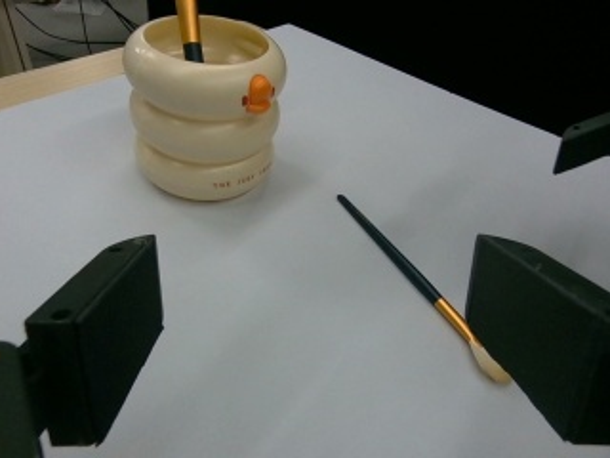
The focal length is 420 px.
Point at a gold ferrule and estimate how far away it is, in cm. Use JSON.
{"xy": [443, 306], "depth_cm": 25.2}
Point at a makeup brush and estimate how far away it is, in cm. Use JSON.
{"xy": [193, 44], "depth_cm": 27.2}
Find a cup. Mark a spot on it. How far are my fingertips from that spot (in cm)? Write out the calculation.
Where the fingertips would meet: pixel (317, 256), depth ≈ 11.4 cm
Cup: pixel (203, 105), depth ≈ 23.8 cm
Ahead = object depth − fingertip depth = 23.8 − 11.4 = 12.4 cm
Right of the fingertips ≈ -5.5 cm
Down from the fingertips ≈ -7.8 cm
Distance = √(ahead² + right² + down²) = √(12.4² + (-5.5)² + (-7.8)²) = 15.6 cm
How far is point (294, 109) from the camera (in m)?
0.411
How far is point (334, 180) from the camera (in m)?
0.338
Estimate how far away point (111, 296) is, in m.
0.077
